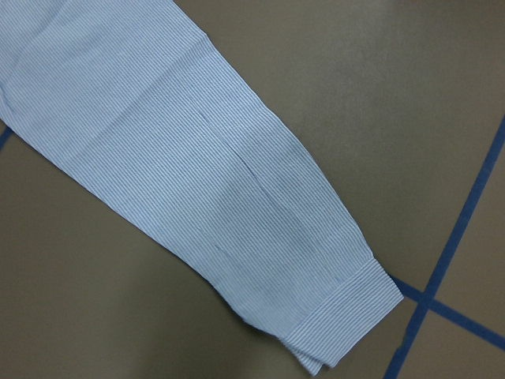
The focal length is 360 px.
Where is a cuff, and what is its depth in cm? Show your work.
Location: (360, 303)
Endpoints: (306, 354), (390, 277)
Apparent span = √((390 − 306)² + (354 − 277)²) = 114 px
Actual span ≈ 9.5 cm
Distance = focal length × actual span ÷ apparent span = 360 × 9.5 ÷ 114 = 30.0 cm
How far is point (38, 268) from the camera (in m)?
0.314
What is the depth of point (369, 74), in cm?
34.7
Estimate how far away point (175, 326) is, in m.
0.308
